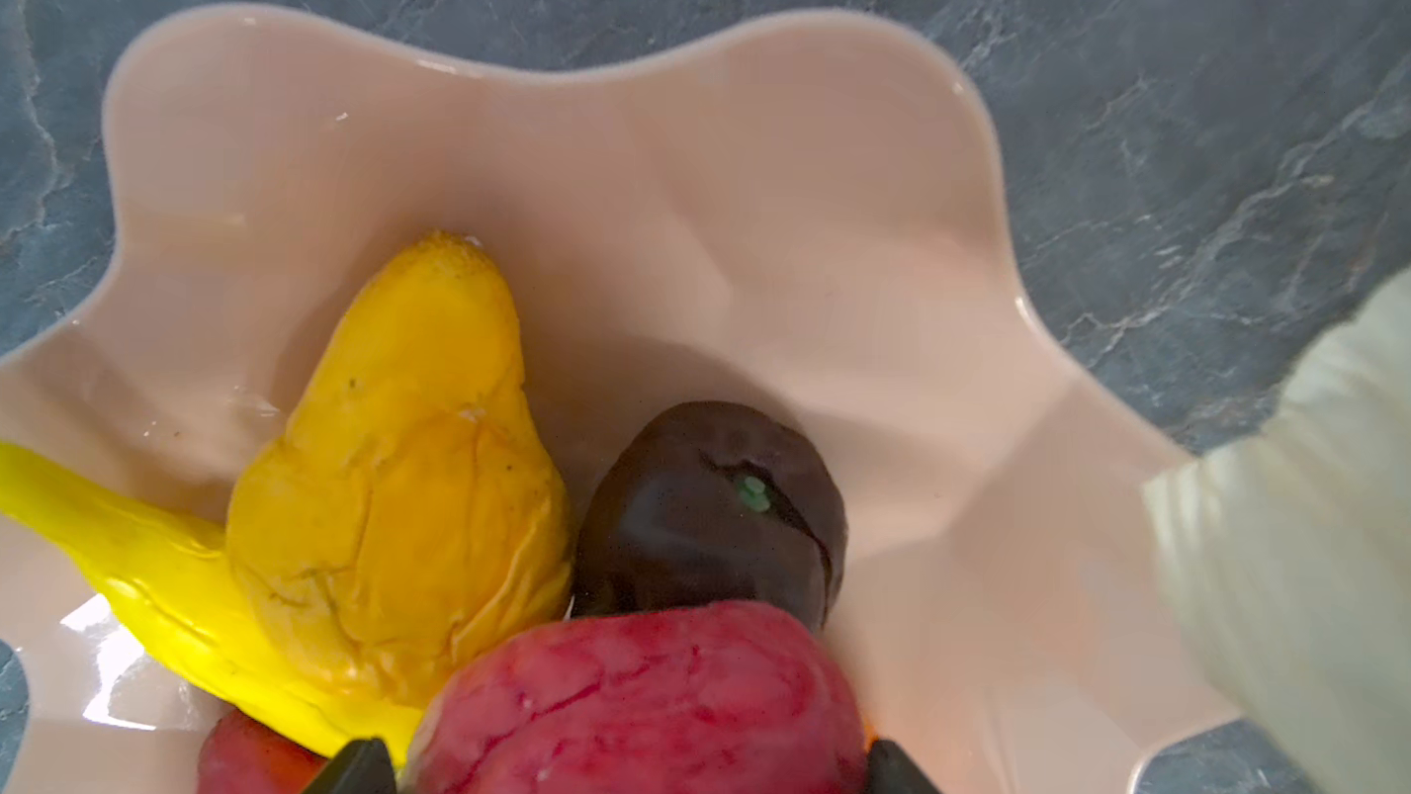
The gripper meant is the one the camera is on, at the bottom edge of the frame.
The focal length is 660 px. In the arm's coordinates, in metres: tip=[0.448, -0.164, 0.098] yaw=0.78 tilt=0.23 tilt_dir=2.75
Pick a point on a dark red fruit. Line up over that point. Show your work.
Dark red fruit: at (639, 764)
Where the gripper would land: (610, 789)
Offset right in the image ≈ 0.004 m
Offset up in the image ≈ 0.011 m
Image right, in the arm's axes = (cos(yaw), sin(yaw)) = (cos(0.78), sin(0.78)) = (0.711, 0.703)
Image up, in the arm's axes = (-sin(yaw), cos(yaw)) = (-0.703, 0.711)
Move = offset right × image right + offset up × image up = 0.004 × (0.711, 0.703) + 0.011 × (-0.703, 0.711) = (-0.005, 0.011) m
Target = tip + move = (0.448, -0.164) + (-0.005, 0.011) = (0.443, -0.153) m
Length of the move = √((-0.005)² + 0.011²) = 0.012 m
Lined up before moving (within 0.02 m)? 0.012 < 0.02, so yes
